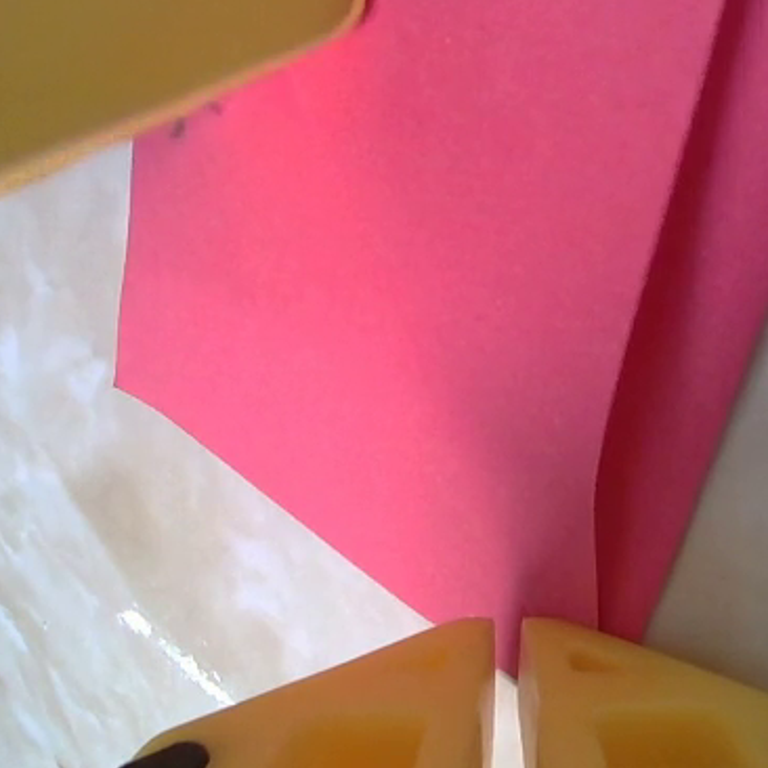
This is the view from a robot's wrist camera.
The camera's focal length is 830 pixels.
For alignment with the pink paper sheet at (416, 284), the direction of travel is left.
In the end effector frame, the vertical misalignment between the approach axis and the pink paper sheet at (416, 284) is 4 centimetres up.
